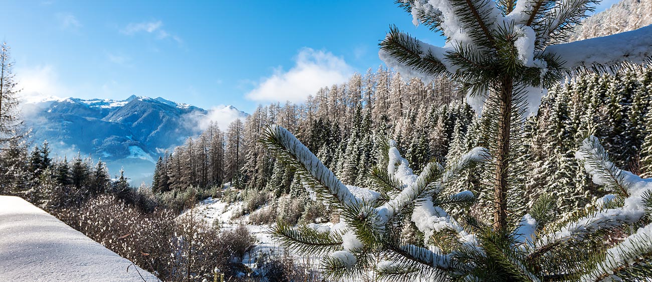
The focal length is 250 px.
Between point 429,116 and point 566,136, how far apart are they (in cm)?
1223

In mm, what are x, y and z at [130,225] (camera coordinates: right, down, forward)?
(-5700, 2459, 7414)

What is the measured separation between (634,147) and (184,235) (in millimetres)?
14478

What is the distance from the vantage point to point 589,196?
25.6 ft

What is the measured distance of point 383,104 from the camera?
35000mm

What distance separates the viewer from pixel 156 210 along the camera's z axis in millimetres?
12906

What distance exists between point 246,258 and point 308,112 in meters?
34.0

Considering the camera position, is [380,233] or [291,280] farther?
[291,280]

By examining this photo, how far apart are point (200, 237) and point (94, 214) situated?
4.17 m

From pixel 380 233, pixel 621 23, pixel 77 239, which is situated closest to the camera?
pixel 380 233

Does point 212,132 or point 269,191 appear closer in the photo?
point 269,191

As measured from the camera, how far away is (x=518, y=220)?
1146mm

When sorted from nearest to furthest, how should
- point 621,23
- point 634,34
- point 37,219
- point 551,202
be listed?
point 634,34 < point 551,202 < point 37,219 < point 621,23

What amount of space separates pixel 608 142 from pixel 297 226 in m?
13.6

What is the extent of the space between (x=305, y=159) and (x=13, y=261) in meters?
3.65

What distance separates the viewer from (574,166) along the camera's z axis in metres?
7.95

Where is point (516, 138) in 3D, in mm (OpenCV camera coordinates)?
(810, -12, 1084)

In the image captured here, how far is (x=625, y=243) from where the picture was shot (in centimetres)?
62

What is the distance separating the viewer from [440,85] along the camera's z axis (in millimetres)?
28781

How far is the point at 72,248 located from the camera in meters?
3.00

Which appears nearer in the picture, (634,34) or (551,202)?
(634,34)

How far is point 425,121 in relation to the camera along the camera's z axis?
22.0 m

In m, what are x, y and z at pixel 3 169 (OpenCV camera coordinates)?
(-14.41, 1.27, 11.39)
